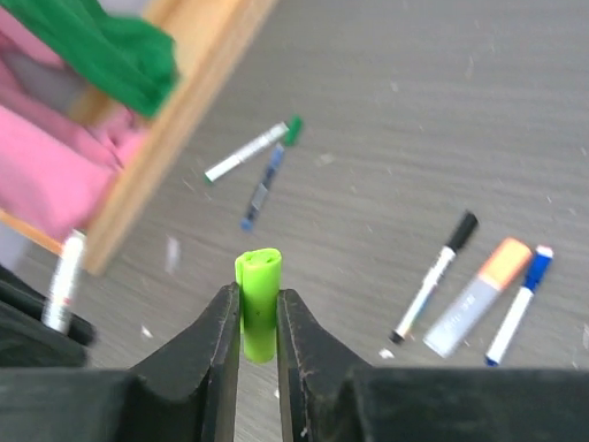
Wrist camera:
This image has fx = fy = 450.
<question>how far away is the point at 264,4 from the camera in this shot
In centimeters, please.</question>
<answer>73.3 centimeters</answer>
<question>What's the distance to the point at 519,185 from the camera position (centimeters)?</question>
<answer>43.8 centimeters</answer>
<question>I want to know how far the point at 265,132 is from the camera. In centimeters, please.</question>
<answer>60.5 centimeters</answer>
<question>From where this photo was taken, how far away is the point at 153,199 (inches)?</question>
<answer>24.6 inches</answer>
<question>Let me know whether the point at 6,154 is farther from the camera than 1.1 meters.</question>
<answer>No</answer>
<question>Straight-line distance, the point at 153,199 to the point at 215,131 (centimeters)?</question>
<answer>13.0 centimeters</answer>
